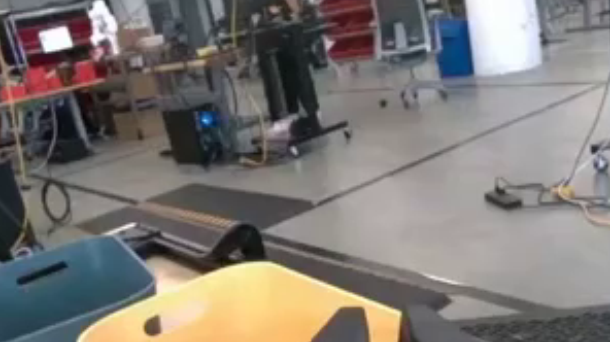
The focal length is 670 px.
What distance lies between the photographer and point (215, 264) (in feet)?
2.29

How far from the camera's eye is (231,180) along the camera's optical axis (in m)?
4.46

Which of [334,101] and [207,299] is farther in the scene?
[334,101]

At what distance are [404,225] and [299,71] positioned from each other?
2167 millimetres

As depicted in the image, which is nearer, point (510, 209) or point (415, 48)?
point (510, 209)

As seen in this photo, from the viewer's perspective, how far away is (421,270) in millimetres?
2616

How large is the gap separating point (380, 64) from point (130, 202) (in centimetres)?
267.4

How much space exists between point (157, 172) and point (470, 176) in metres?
2.40

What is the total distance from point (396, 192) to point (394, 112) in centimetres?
196.1

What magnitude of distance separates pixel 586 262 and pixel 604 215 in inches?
18.45

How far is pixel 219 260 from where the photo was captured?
69.8 centimetres

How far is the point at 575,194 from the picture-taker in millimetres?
3053

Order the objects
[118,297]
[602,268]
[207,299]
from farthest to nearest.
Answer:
[602,268], [118,297], [207,299]

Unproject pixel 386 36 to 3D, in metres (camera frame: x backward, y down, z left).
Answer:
(-5.915, -1.161, -0.709)

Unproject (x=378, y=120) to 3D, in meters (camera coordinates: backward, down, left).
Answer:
(-5.348, -0.391, -0.581)

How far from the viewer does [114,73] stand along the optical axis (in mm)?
5503

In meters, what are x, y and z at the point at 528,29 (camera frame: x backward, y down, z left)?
(-5.648, -1.169, -1.866)

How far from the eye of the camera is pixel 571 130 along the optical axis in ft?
13.35

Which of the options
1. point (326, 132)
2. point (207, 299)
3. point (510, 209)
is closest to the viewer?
point (207, 299)

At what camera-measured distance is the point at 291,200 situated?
3775mm

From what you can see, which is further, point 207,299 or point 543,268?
point 543,268

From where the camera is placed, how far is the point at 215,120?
5038mm

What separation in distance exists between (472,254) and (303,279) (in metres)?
2.33
